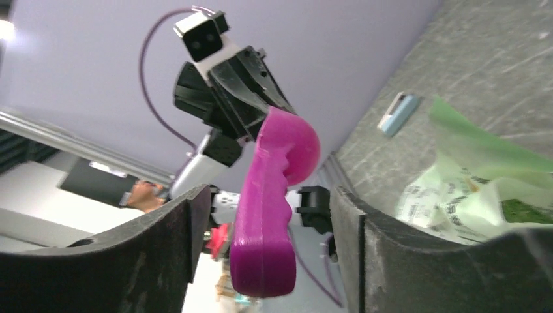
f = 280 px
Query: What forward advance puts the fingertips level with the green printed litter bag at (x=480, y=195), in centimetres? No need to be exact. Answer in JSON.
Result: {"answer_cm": 5}
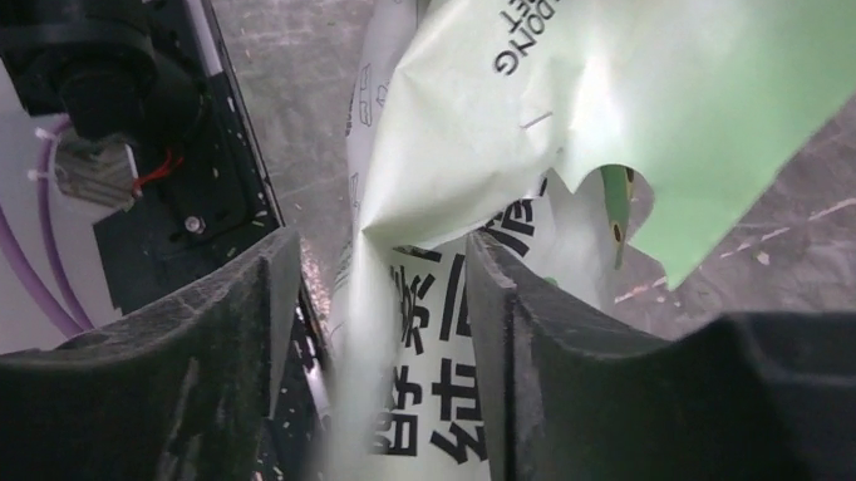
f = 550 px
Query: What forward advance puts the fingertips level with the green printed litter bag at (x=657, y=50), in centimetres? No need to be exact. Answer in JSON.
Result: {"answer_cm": 5}
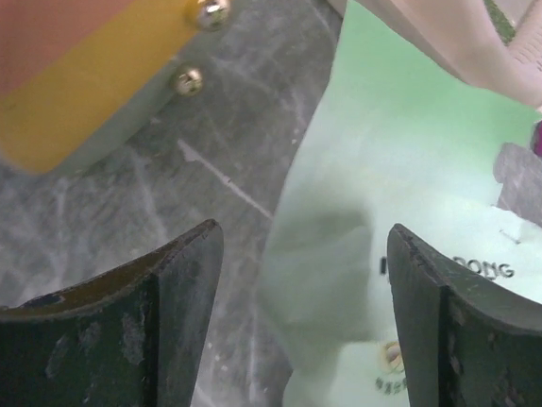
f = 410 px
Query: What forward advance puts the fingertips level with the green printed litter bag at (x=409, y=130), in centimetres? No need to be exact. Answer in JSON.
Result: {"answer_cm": 5}
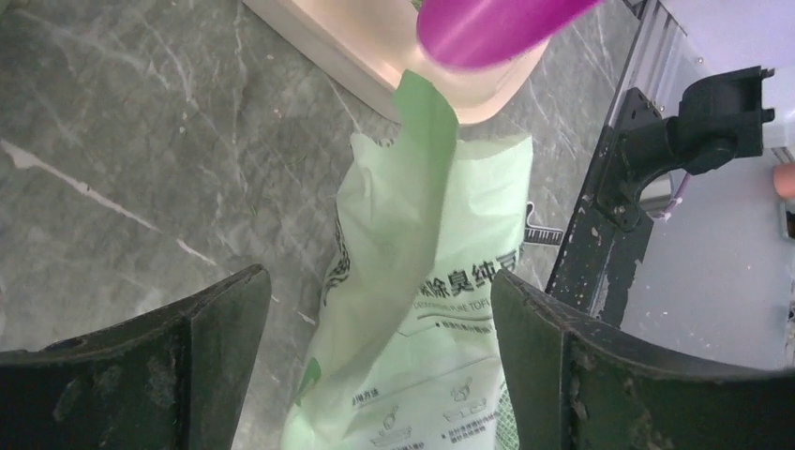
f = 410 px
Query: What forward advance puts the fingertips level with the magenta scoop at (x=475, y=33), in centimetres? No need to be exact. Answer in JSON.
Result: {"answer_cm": 11}
